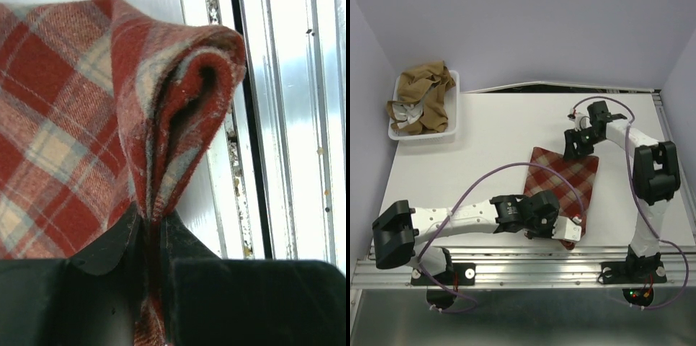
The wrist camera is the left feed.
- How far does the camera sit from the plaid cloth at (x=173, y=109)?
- 0.116 meters.
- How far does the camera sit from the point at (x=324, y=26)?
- 0.198 meters.
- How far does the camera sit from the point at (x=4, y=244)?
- 0.277 meters.
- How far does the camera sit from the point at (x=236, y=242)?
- 0.250 meters.
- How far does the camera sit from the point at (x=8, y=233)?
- 0.273 meters.
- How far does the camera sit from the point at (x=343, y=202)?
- 0.224 meters.
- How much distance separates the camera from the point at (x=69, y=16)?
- 0.217 meters.
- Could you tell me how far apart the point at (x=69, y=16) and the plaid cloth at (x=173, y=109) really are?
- 0.161 meters.
